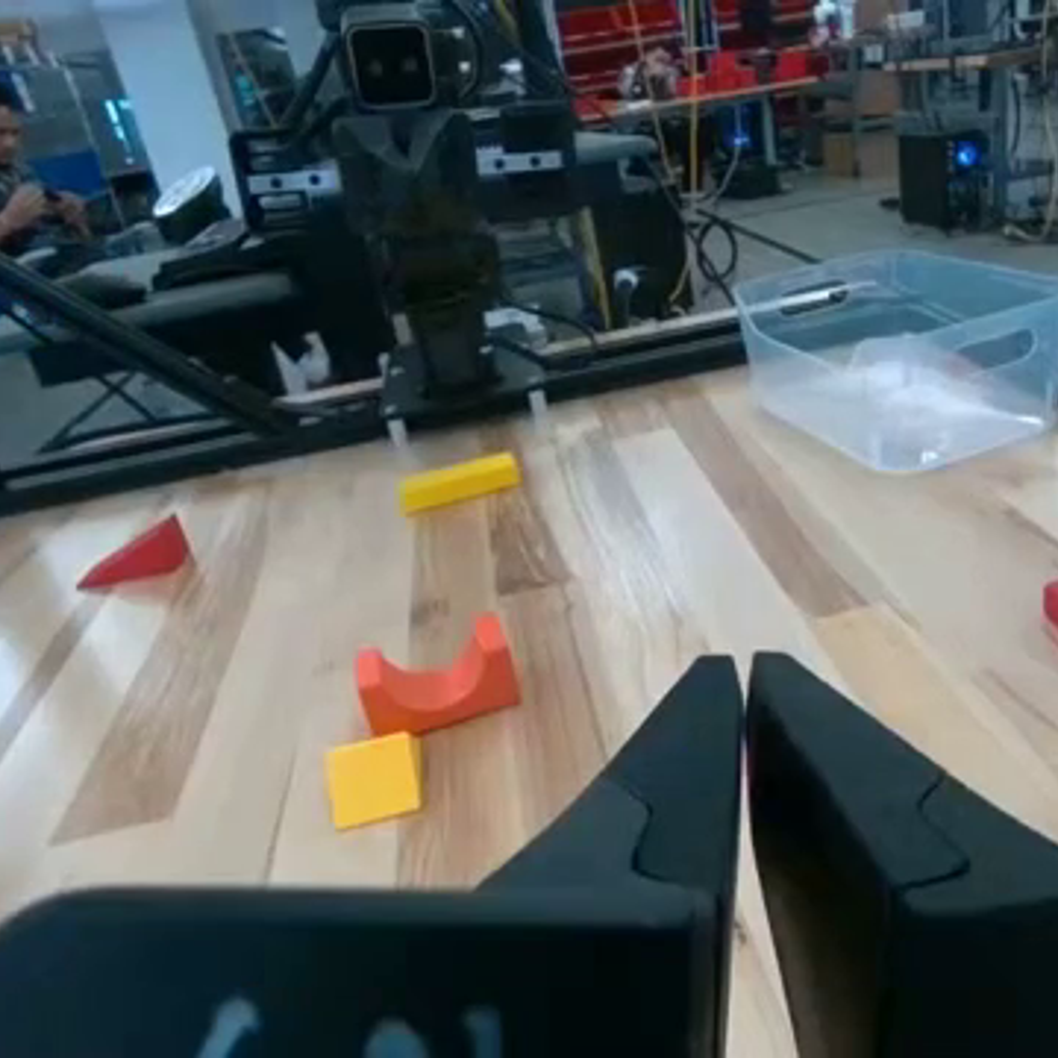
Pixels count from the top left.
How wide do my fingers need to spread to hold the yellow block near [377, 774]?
3.5 centimeters
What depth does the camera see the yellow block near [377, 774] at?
35.1 centimeters
